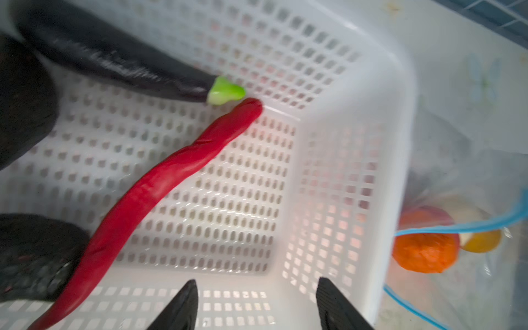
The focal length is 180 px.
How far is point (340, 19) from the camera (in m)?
0.124
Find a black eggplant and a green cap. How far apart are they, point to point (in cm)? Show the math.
Black eggplant: pixel (114, 60), depth ≈ 13.5 cm
Green cap: pixel (225, 91), depth ≈ 17.2 cm
Difference in the image plane ≈ 7.5 cm
Depth difference = 17.2 − 13.5 = 3.7 cm
Total distance = √(difference in the image plane² + depth difference²) = √(7.5² + 3.7²) = 8.4 cm
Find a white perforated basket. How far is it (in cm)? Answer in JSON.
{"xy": [396, 120], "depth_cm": 14.3}
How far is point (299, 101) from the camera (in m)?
0.204
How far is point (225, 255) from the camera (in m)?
0.215
